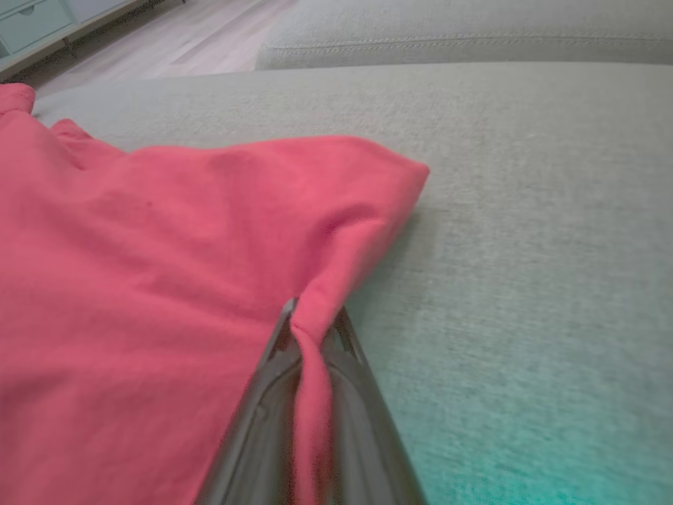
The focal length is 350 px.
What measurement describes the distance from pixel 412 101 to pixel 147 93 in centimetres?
23.0

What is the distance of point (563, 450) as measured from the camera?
0.075 m

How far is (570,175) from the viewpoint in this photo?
13.5 cm

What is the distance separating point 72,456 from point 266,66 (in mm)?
500

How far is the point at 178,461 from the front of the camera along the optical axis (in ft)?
0.234

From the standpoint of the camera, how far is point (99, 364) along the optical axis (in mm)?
79

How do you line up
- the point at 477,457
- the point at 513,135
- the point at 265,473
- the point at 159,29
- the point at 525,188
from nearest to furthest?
the point at 265,473, the point at 477,457, the point at 525,188, the point at 513,135, the point at 159,29

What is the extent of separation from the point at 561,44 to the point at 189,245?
0.426 metres

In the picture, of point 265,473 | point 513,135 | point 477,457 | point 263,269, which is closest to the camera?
point 265,473

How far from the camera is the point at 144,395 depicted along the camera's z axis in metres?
0.077

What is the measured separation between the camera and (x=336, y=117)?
0.196 m

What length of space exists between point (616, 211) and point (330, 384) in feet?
0.371

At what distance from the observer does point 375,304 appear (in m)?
0.107

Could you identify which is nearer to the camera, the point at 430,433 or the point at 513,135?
the point at 430,433

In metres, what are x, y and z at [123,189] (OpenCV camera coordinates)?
(-0.073, -0.022, 0.114)

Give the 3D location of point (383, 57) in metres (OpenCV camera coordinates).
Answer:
(0.053, -0.223, 0.418)

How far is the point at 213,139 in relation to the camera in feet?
0.648

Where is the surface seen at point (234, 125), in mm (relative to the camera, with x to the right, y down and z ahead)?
(-61, -75, 207)

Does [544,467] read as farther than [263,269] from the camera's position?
No

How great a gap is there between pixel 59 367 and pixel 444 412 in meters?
0.096

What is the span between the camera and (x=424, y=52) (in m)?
0.401

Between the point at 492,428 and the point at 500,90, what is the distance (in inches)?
7.06

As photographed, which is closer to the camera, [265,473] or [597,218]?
[265,473]
